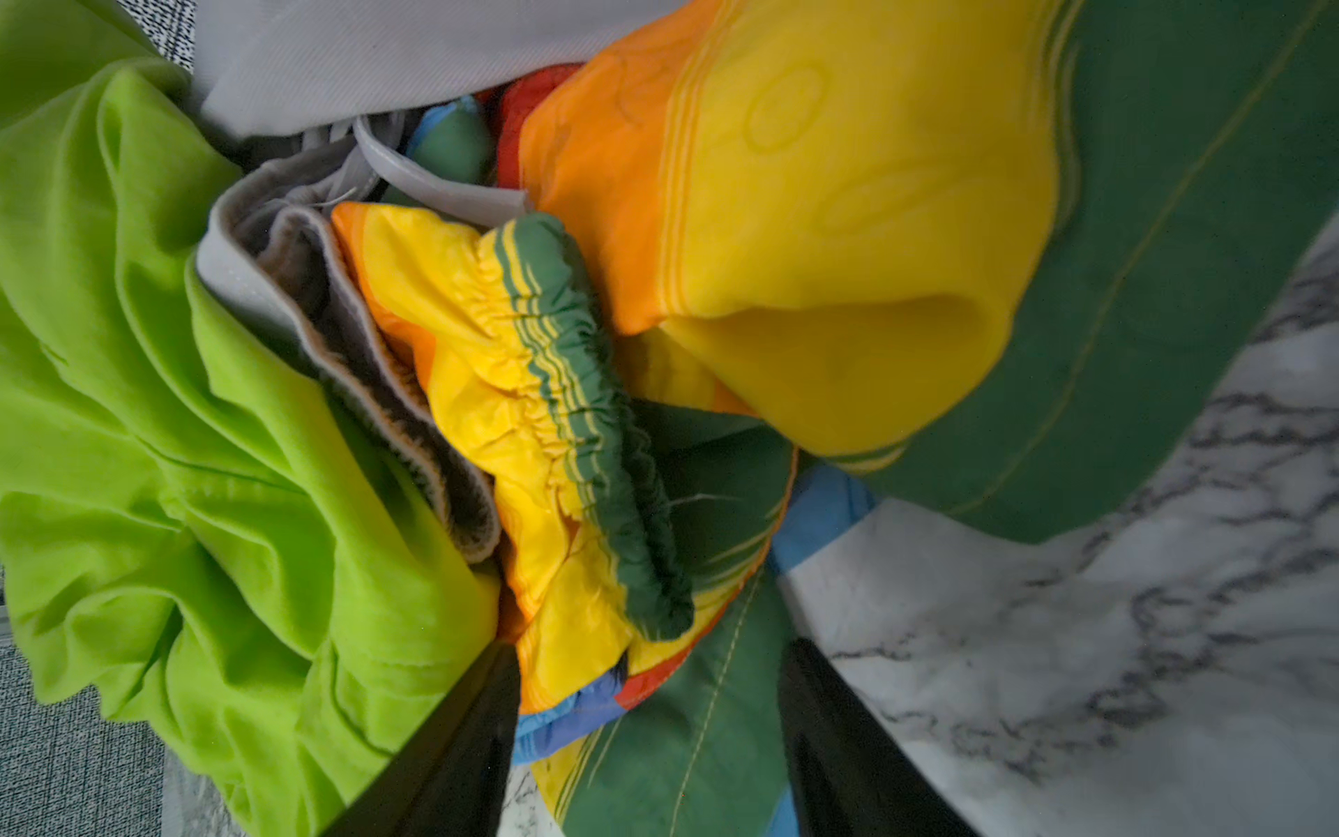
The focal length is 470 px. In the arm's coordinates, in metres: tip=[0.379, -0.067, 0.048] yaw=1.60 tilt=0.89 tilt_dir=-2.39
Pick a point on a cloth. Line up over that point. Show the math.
Cloth: at (239, 577)
Spot straight below the gripper: (727, 631)
Error right in the image: about -0.133 m
Error up in the image: about 0.008 m
Image right, in the arm's axes = (cos(yaw), sin(yaw)) = (cos(1.60), sin(1.60)) = (-0.029, 1.000)
Image up, in the arm's axes = (-sin(yaw), cos(yaw)) = (-1.000, -0.029)
Move = error right * image right + error up * image up = -0.133 * (-0.029, 1.000) + 0.008 * (-1.000, -0.029) = (-0.004, -0.133) m
Target = tip + move = (0.379, -0.067) + (-0.004, -0.133) = (0.375, -0.200) m
Distance to move = sqrt((-0.004)^2 + (-0.133)^2) = 0.133 m
Lined up before moving (within 0.02 m)? 0.133 >= 0.02, so no
